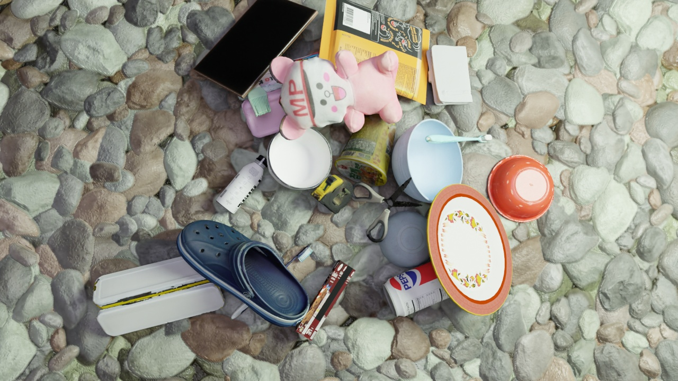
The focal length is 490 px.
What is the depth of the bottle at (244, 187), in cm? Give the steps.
Opposite edges: (265, 157), (222, 207)
Real size ~ 11.8 cm
Apparent size = sqrt((265 - 222)**2 + (207 - 157)**2) = 66 px
Depth = focal length * real size / apparent size = 490 * 11.8 / 66 = 87.6 cm
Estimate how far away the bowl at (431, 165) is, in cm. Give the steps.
Opposite edges: (427, 118), (427, 203)
Real size ~ 15.1 cm
Apparent size = 203 - 118 = 85 px
Depth = focal length * real size / apparent size = 490 * 15.1 / 85 = 87.0 cm
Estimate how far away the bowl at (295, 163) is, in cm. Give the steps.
Opposite edges: (266, 158), (332, 158)
Real size ~ 11.8 cm
Apparent size = 332 - 266 = 66 px
Depth = focal length * real size / apparent size = 490 * 11.8 / 66 = 87.6 cm
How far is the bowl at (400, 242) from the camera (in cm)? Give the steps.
Opposite edges: (403, 211), (403, 268)
Real size ~ 10.4 cm
Apparent size = 268 - 211 = 57 px
Depth = focal length * real size / apparent size = 490 * 10.4 / 57 = 89.4 cm
